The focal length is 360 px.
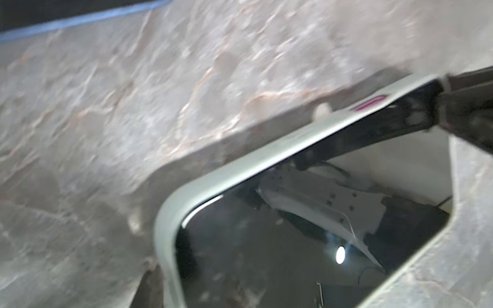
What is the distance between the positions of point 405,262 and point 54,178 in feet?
0.511

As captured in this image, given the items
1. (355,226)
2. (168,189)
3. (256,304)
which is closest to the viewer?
(168,189)

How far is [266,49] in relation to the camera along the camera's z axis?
12.4 centimetres

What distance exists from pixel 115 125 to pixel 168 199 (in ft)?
0.092

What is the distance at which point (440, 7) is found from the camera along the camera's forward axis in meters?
0.182

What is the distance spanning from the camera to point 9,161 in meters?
0.083

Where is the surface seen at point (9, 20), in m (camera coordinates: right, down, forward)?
(-0.053, -0.027, 0.069)

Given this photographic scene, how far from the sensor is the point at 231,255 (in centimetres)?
11.9

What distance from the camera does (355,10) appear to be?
147 millimetres

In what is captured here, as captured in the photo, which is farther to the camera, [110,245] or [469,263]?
[469,263]

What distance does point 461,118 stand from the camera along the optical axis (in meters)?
0.167

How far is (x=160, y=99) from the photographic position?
0.341 feet

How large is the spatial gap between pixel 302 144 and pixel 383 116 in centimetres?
4.5

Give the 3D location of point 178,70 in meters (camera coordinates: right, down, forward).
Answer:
(-0.021, -0.024, 0.105)

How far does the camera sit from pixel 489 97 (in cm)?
15.5

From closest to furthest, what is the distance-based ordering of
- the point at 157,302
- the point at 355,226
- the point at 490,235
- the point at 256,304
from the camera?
the point at 157,302
the point at 256,304
the point at 355,226
the point at 490,235

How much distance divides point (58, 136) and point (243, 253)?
0.218 feet

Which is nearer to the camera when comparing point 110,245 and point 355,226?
point 110,245

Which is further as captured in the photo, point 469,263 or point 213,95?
point 469,263

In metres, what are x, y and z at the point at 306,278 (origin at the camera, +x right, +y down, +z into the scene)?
(0.020, 0.040, 0.144)

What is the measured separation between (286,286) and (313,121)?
0.184 ft

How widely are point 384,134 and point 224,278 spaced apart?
85 mm

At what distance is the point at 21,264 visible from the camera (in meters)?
0.091
